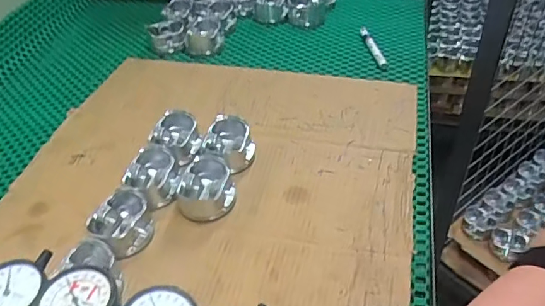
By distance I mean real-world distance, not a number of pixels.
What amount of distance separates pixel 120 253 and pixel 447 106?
1535 millimetres

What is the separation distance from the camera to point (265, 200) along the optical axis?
673mm

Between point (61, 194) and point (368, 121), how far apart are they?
486 millimetres

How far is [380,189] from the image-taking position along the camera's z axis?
26.05 inches

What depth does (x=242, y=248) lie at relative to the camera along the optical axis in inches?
24.09

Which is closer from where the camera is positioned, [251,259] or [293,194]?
[251,259]

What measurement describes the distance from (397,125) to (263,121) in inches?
8.57

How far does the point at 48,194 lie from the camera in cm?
69.1

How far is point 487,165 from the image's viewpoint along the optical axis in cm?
127.0

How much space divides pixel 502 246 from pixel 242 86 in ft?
2.735

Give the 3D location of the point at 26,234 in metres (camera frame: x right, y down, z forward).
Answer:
(-0.338, 0.112, 0.647)

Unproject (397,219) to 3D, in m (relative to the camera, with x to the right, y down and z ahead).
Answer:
(0.164, 0.087, 0.620)

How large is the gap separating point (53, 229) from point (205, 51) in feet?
1.657

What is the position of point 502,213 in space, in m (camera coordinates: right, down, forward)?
(0.640, 0.170, 1.320)

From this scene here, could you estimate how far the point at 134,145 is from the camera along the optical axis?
78.4 cm

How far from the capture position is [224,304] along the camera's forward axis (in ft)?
1.806

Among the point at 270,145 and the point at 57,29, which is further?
the point at 57,29

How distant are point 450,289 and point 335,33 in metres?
0.834

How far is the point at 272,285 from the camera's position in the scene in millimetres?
569

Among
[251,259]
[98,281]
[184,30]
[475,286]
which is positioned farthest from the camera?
[475,286]

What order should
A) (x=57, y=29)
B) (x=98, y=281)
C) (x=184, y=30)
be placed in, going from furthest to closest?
(x=184, y=30) > (x=57, y=29) > (x=98, y=281)

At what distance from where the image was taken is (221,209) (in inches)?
24.81

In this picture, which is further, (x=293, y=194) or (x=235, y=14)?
(x=235, y=14)
